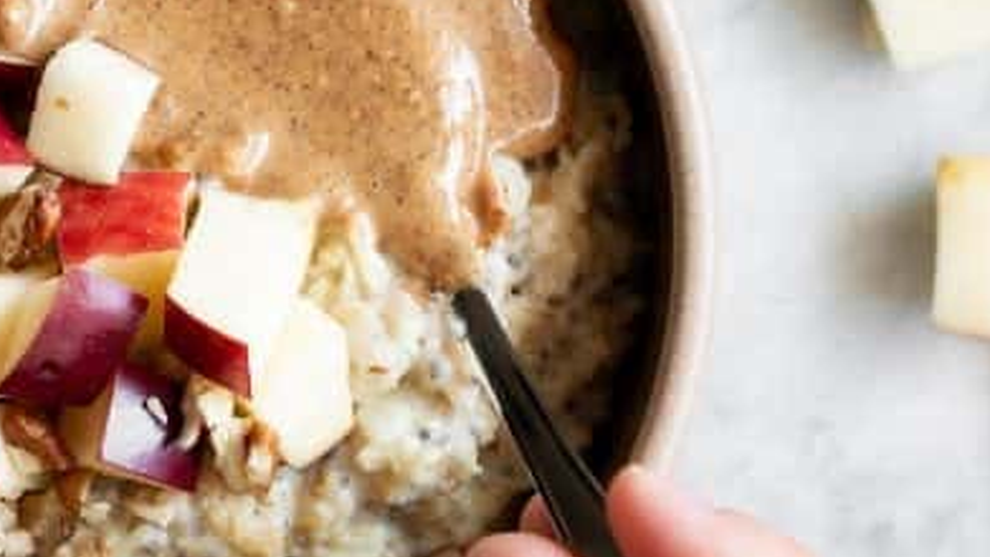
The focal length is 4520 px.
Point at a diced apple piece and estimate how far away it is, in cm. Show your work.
Pixel: (236, 284)
Opposite edges: (206, 373), (267, 198)
Size in pixels = sqrt((267 - 206)**2 + (373 - 198)**2) = 185 px
True size ~ 2.2 cm
Distance from the camera = focal length * true size / size in pixels = 4520 * 2.2 / 185 = 53.8 cm
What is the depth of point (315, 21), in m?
0.544
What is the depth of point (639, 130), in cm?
56.0
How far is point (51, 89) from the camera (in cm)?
53.3
